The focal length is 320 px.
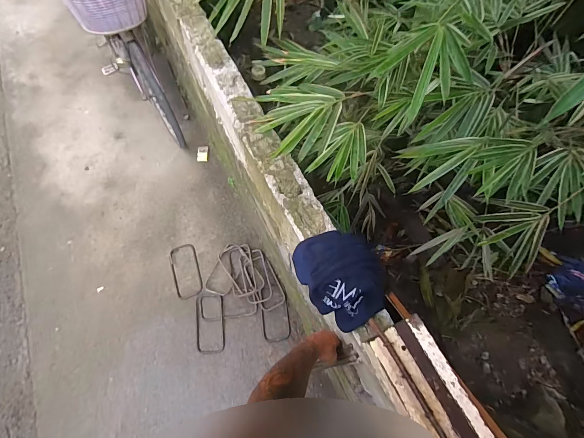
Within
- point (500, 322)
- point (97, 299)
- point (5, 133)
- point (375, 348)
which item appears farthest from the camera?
point (5, 133)

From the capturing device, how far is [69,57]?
6.806ft

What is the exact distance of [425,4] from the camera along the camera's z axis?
1.07 metres

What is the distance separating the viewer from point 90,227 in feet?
5.39

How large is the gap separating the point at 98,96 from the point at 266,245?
1465 millimetres

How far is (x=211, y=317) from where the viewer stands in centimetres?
144.2

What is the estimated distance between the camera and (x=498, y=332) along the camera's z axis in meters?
1.63

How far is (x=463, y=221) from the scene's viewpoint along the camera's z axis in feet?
3.57

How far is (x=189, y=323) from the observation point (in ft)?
4.73

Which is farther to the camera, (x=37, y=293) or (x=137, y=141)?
(x=137, y=141)

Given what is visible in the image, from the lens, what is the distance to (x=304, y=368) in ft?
1.86

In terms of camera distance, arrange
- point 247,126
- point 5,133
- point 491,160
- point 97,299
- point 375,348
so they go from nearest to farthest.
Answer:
point 375,348 < point 491,160 < point 247,126 < point 97,299 < point 5,133

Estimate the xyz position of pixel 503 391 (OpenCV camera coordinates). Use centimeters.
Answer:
(100.2, 82.0, 150.6)

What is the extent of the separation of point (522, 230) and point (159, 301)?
1433mm

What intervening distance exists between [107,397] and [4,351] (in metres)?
0.56

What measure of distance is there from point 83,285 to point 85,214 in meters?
0.39

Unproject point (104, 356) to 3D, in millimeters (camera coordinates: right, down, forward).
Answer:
(-811, 596, 1372)

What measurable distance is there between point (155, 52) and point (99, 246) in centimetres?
134.8

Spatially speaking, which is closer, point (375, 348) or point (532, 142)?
point (375, 348)

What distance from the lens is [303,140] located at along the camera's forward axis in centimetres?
85.6

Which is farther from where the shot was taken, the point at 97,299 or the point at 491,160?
the point at 97,299

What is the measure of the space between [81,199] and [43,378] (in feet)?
2.84

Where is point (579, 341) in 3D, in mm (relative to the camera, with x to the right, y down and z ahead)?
(1569, 668, 1731)
